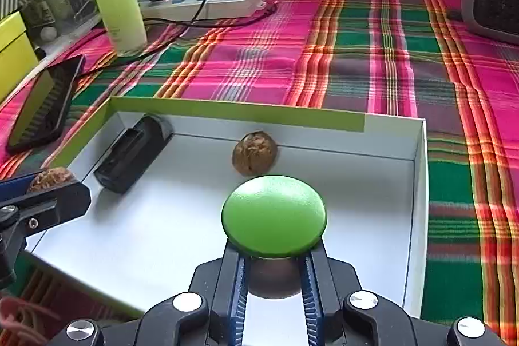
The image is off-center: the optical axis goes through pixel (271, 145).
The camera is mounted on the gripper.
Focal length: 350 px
I need the 3D location of the green-capped knob in the camera's coordinate frame (x forward, y right, z up). What is it in m? -> (0.109, 0.001, -0.022)
